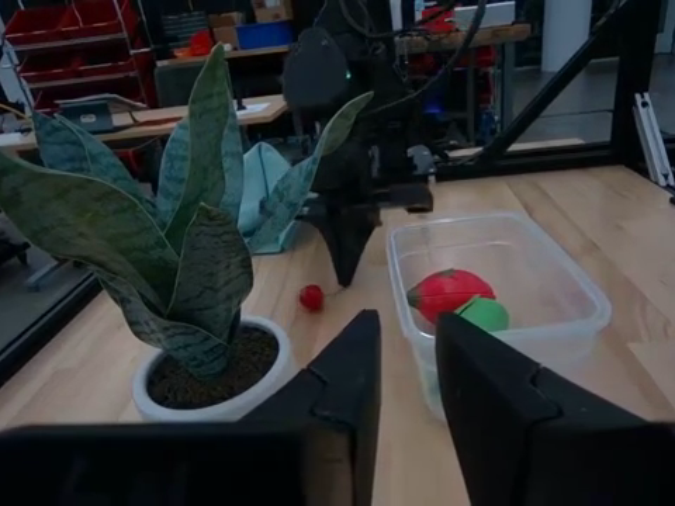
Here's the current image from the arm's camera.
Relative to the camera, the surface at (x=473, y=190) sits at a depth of 0.696 meters.
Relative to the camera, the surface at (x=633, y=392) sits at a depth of 0.299 meters.
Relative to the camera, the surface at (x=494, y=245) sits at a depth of 0.398 meters.
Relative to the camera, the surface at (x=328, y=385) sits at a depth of 0.069 meters.
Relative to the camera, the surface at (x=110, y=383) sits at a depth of 0.394 meters.
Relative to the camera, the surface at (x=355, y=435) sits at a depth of 0.061 meters.
